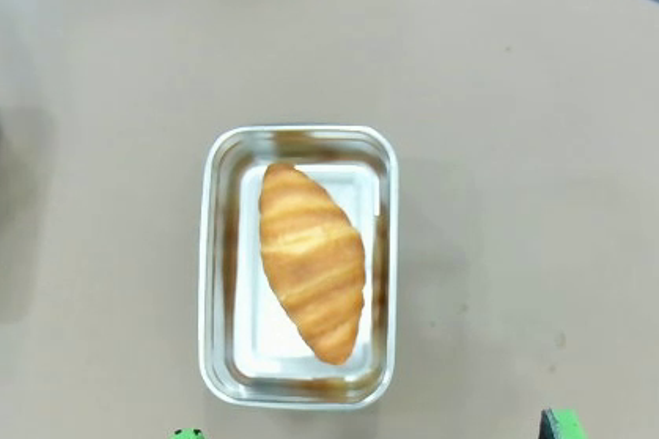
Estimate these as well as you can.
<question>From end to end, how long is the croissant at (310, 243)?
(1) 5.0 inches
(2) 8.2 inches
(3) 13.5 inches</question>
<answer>1</answer>
